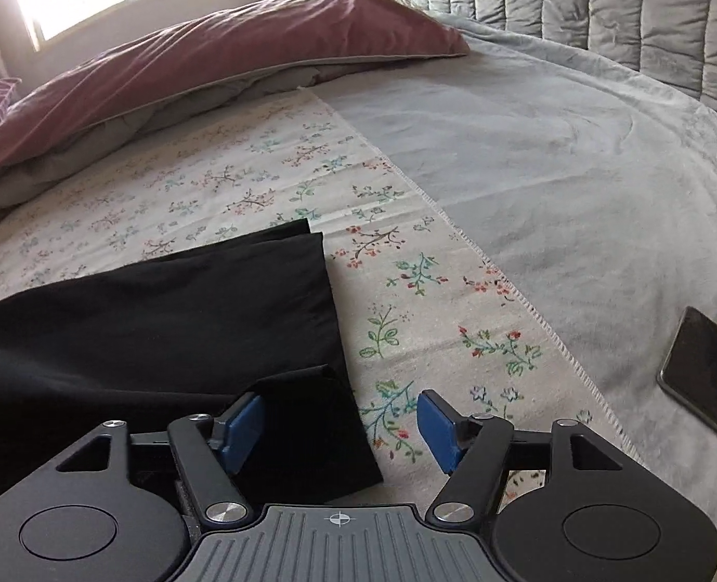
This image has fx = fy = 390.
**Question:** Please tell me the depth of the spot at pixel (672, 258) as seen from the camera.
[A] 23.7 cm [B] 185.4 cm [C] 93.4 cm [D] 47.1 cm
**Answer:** [A] 23.7 cm

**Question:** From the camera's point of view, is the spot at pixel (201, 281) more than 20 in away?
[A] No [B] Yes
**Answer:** [A] No

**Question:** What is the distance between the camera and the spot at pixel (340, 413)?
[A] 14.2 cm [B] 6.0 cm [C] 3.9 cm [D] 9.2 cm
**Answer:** [A] 14.2 cm

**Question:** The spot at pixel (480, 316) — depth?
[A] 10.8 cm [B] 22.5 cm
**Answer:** [B] 22.5 cm

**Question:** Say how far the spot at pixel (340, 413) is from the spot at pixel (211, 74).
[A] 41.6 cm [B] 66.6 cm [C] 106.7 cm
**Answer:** [B] 66.6 cm

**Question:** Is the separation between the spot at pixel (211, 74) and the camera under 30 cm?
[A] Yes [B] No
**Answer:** [B] No

